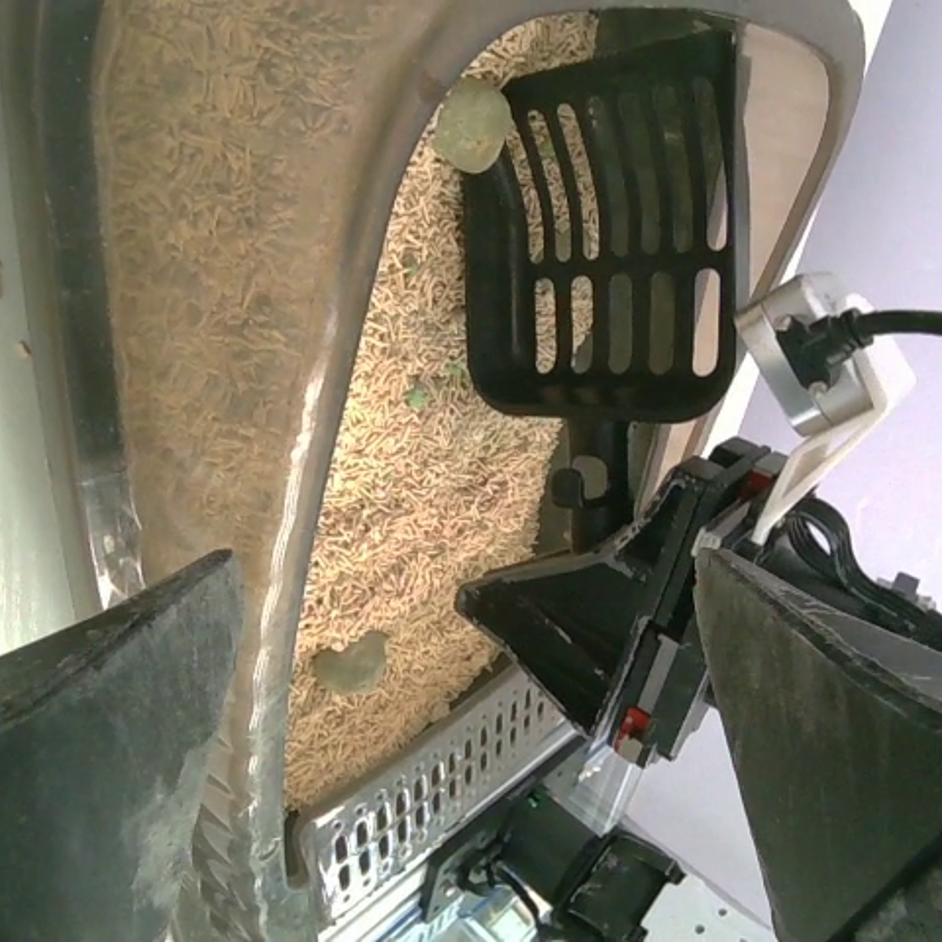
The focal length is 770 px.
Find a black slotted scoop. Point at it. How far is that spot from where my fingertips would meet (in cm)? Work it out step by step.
Where the fingertips would meet: pixel (467, 567), depth ≈ 14.9 cm
Black slotted scoop: pixel (583, 322), depth ≈ 27.1 cm
Ahead = object depth - fingertip depth = 27.1 - 14.9 = 12.2 cm
Right of the fingertips ≈ 3.9 cm
Down from the fingertips ≈ -7.2 cm
Distance = √(ahead² + right² + down²) = √(12.2² + 3.9² + (-7.2)²) = 14.7 cm
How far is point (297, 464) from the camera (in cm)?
14.0
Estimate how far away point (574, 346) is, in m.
0.27
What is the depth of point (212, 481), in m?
0.15
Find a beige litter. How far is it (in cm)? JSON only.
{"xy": [436, 481], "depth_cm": 32.4}
